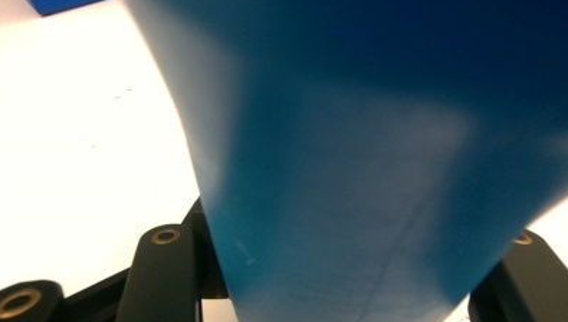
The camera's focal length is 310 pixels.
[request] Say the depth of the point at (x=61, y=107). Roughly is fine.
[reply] I'd estimate 24 cm.
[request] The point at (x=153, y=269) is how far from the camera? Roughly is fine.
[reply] 7 cm from the camera.
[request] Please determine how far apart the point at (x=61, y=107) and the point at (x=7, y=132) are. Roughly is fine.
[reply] approx 4 cm
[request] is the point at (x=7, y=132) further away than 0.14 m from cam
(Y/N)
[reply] Y
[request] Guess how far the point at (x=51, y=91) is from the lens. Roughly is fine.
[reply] I'd estimate 26 cm.
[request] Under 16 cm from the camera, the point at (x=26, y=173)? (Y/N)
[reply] N
